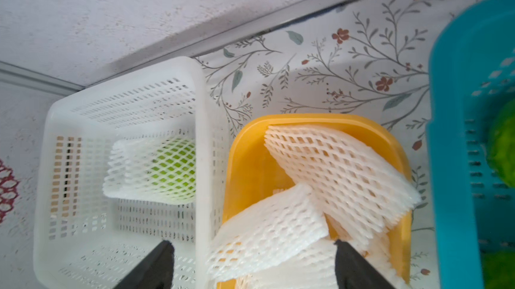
### I need to center on the teal basket at (x=485, y=67). Shift left or right?
It's right for the teal basket at (x=485, y=67).

### After going 7 centimetres forward, am I still short of the yellow tray at (x=256, y=176)?
Yes.

### How far forward along the approach axis does the teal basket at (x=485, y=67) sit relative to the gripper's fingertips in centimeters?
I'd say 8.7 centimetres.

### Follow the gripper's pointing line: does it get within 3 centimetres of the yellow tray at (x=256, y=176)?
No.

